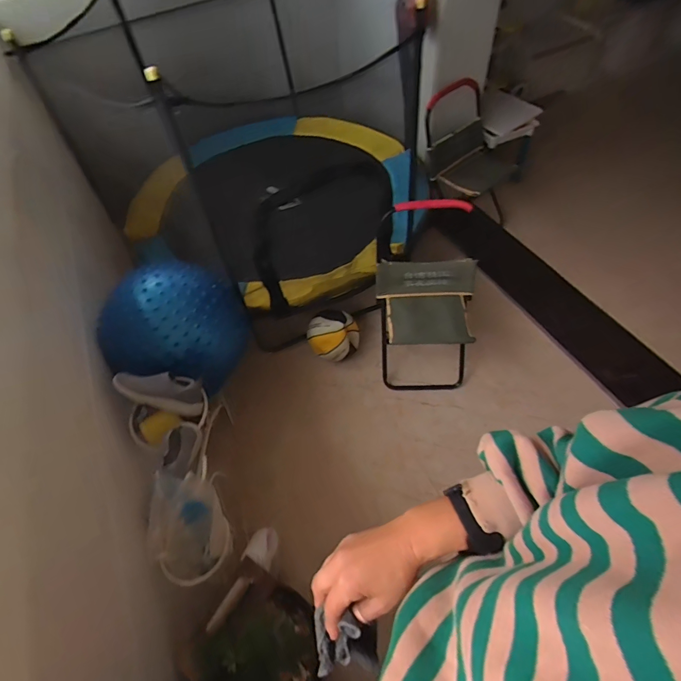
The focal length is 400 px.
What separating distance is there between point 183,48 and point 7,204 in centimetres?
121.3

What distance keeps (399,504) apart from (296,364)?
71.6cm

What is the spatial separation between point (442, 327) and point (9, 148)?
1.415 m

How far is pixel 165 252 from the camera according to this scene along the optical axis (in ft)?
5.471

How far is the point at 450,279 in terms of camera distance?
1395 mm

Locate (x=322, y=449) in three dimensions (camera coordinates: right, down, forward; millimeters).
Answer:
(-71, 425, 1537)

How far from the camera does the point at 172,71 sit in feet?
5.913

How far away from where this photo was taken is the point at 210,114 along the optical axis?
1918 millimetres

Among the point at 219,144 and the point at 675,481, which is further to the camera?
the point at 219,144

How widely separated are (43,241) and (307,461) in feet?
3.778

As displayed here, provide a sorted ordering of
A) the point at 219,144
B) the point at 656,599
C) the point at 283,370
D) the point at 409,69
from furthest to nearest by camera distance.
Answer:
the point at 219,144 > the point at 283,370 > the point at 409,69 > the point at 656,599

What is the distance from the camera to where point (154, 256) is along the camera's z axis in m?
1.663

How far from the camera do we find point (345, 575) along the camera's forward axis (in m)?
0.415

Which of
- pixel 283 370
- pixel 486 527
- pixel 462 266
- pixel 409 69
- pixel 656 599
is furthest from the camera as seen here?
pixel 283 370

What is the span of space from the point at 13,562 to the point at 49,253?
1.010 m

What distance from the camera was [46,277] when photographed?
1104mm

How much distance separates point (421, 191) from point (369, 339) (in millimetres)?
671

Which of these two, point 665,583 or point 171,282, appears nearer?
point 665,583

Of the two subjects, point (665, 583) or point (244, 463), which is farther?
point (244, 463)

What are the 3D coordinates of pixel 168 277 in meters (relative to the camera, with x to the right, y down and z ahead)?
(-0.522, -0.190, 1.198)

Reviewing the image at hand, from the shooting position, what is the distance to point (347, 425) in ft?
4.923

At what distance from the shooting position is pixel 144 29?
1669 mm

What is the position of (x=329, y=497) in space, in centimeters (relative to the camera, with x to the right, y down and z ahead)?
(-4.0, 59.7, 150.0)
